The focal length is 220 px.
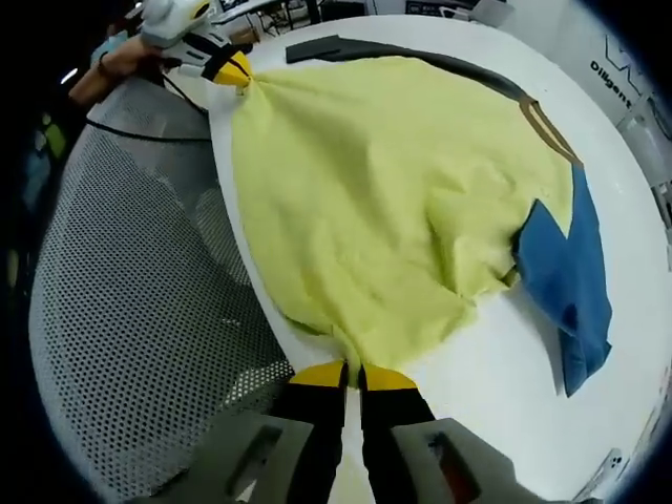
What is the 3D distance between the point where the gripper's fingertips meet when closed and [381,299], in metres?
0.035

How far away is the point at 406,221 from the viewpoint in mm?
142

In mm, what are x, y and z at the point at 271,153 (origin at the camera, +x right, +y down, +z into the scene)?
(-69, -96, 170)

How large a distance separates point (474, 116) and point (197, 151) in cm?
32.0

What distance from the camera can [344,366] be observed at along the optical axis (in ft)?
0.336

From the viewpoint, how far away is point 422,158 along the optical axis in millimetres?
154

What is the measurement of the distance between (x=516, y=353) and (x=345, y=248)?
0.153 m

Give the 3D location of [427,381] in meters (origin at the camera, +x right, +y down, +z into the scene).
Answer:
(0.052, 0.079, 0.127)

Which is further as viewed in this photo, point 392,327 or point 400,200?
point 400,200

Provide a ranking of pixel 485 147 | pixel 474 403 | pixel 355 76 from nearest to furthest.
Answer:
pixel 474 403, pixel 485 147, pixel 355 76

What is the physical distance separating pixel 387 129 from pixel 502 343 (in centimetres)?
19.4

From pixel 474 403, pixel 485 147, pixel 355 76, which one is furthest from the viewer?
pixel 355 76

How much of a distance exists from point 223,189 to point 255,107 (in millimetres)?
105

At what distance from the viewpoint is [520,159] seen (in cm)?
15.7

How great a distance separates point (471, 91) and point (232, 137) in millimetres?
292

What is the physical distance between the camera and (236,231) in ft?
0.535

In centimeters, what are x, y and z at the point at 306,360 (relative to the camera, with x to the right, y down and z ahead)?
(-2.9, 6.5, 13.6)

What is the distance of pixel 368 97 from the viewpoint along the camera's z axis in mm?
182

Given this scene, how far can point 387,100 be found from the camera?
0.180 m

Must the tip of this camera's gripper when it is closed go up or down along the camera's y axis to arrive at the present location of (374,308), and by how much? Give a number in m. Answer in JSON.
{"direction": "up", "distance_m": 0.029}

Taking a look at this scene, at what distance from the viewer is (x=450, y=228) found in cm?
13.5

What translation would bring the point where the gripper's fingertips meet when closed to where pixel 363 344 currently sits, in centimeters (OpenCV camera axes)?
(-0.3, -0.9, -0.8)

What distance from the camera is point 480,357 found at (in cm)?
12.7

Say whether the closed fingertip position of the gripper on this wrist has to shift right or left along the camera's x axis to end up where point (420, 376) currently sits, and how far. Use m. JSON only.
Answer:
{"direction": "right", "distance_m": 0.036}

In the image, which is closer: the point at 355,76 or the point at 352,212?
the point at 352,212

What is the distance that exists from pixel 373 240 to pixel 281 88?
21.6cm

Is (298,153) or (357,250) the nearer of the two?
(357,250)
